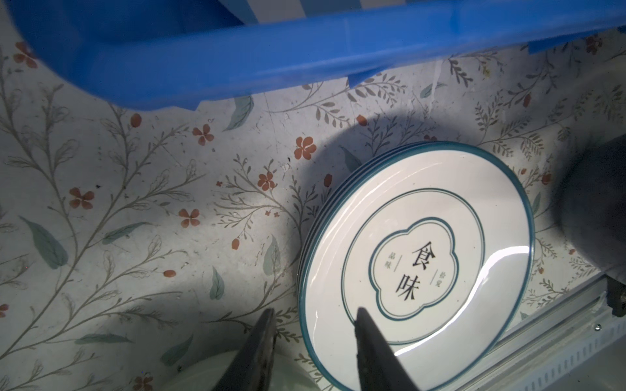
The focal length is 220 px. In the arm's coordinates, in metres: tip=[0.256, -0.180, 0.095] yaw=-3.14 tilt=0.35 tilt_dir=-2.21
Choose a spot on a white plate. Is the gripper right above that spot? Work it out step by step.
White plate: pixel (418, 247)
Where the gripper would land: (288, 243)
Offset right in the picture: about 0.105 m
Offset up in the picture: about -0.006 m
Picture right, in the arm's axes = (cos(yaw), sin(yaw)) = (cos(-3.14), sin(-3.14)) = (-1.000, -0.002)
Picture up, in the arm's axes = (-sin(yaw), cos(yaw)) = (0.002, -1.000)
Move = offset right * picture right + offset up * picture up = 0.105 * (-1.000, -0.002) + (-0.006) * (0.002, -1.000) = (-0.105, 0.006) m
Goal = tip + move = (0.256, -0.180) + (-0.105, 0.006) = (0.151, -0.174) m
Length of the move = sqrt((-0.105)^2 + 0.006^2) = 0.105 m
Lined up (within 0.02 m)? 0.105 >= 0.02, so no
